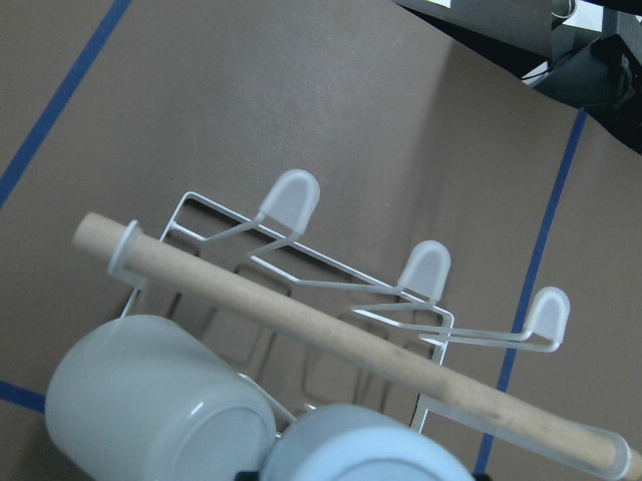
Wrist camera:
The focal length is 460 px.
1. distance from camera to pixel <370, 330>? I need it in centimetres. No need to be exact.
The camera is 36cm from pixel <370, 330>.
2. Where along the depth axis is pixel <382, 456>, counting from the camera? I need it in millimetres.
Approximately 151mm.
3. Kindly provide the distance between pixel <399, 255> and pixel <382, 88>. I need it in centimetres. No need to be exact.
14cm or so.
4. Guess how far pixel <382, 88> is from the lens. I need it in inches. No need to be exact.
Pixel <382, 88> sits about 16in away.
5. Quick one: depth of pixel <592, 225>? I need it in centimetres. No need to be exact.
Roughly 45cm.
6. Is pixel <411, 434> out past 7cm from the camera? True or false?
true
